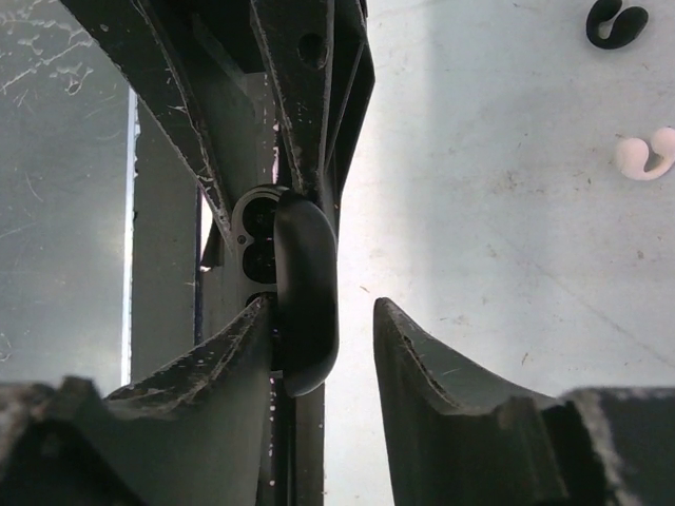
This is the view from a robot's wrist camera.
(1) How far should I advance the hand so its fingertips are level with the black earbud?
(A) 255 mm (B) 145 mm (C) 449 mm
Solution: B
(2) need to line the fingers up with the black earbud, which way, left or right?
(A) right (B) left
Solution: A
